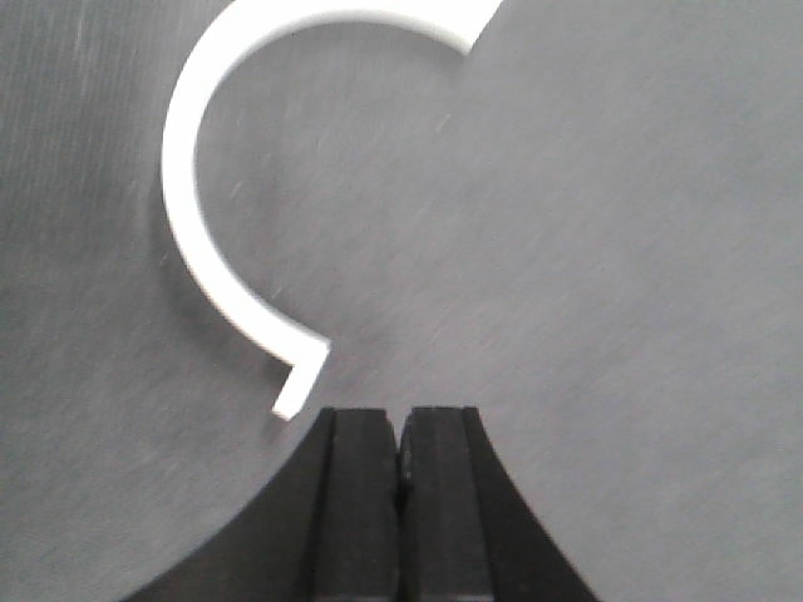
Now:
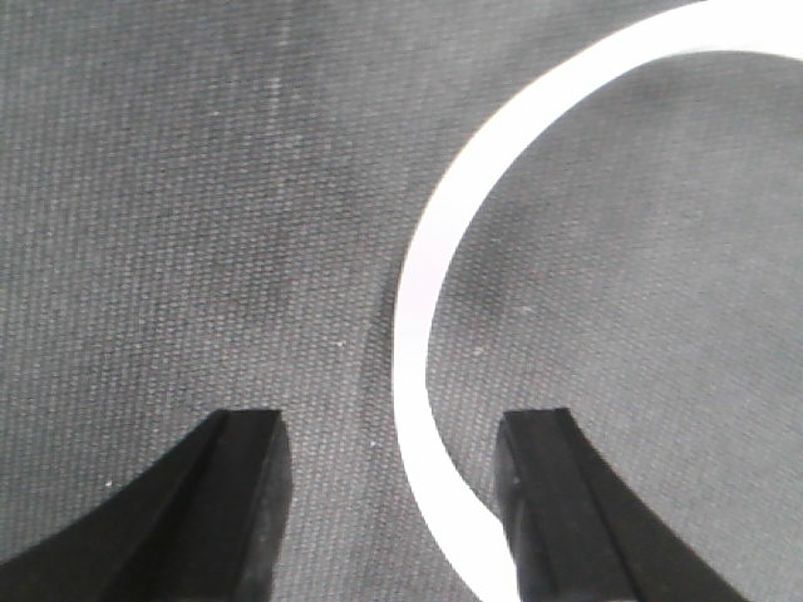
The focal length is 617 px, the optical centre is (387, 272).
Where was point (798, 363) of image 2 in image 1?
[444, 179]
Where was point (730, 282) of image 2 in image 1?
[393, 129]
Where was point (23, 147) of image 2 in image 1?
out of view
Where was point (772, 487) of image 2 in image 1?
[445, 261]
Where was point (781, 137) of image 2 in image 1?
[405, 47]
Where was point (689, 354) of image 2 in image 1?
[377, 174]
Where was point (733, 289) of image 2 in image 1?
[395, 133]
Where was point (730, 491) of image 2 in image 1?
[420, 264]
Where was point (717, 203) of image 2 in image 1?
[376, 83]
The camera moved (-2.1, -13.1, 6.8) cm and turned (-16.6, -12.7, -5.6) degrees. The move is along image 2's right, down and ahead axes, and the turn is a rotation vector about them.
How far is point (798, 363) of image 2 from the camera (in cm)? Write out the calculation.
Same point in image 1: (444, 179)
Lens distortion: small
With the camera's turn undone = (444, 179) rotated by (16.6, 12.7, 5.6) degrees = (620, -14)
Disparity in y = -14 − 363 = -377 px
Pixels from centre = -14 − 272 = -286 px
Depth = (focal length × move down − pixels from centre × move ahead) ÷ disparity = (617 × (-13.1) − (-286) × 6.8) ÷ (-377) = (-8082.7 − (-1944.8)) ÷ (-377) = -6137.9 ÷ (-377) = 16.3 cm
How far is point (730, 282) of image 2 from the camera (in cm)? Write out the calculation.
Same point in image 1: (393, 129)
Lens distortion: small
With the camera's turn undone = (393, 129) rotated by (16.6, 12.7, 5.6) degrees = (569, -79)
Disparity in y = -79 − 282 = -361 px
Pixels from centre = -79 − 272 = -351 px
Depth = (focal length × move down − pixels from centre × move ahead) ÷ disparity = (617 × (-13.1) − (-351) × 6.8) ÷ (-361) = (-8082.7 − (-2386.8)) ÷ (-361) = -5695.9 ÷ (-361) = 15.8 cm
